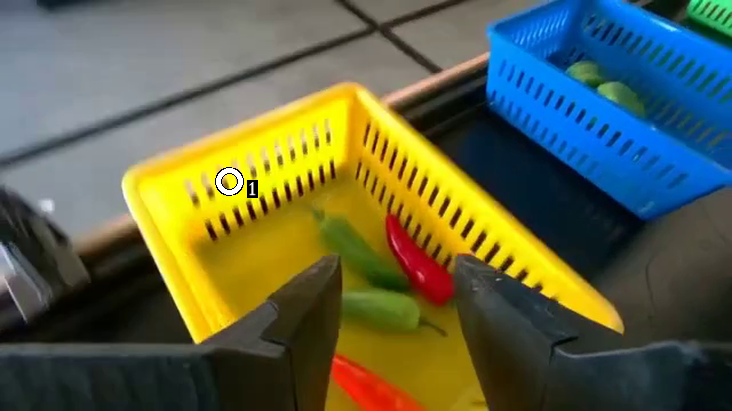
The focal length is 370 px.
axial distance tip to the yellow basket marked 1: 2.6 inches.
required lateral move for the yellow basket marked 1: Left.
